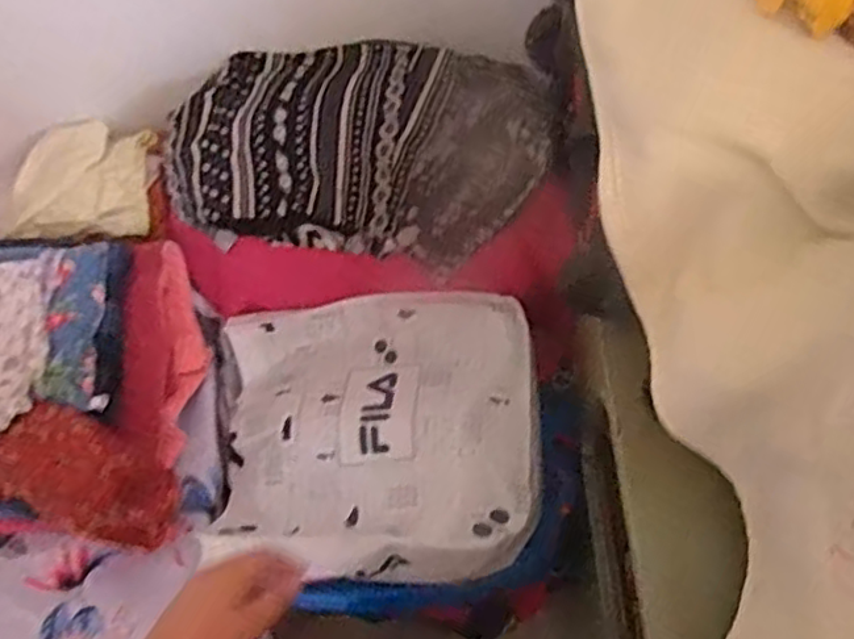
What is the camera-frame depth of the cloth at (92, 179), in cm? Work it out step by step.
Edges: (12, 179), (157, 179)
True size across the line of sight ≈ 19.9 cm
Size in pixels = 157 - 12 = 145 px
Focal length ≈ 750 px
Distance = focal length × true size / size in pixels = 750 × 19.9 / 145 = 102.9 cm
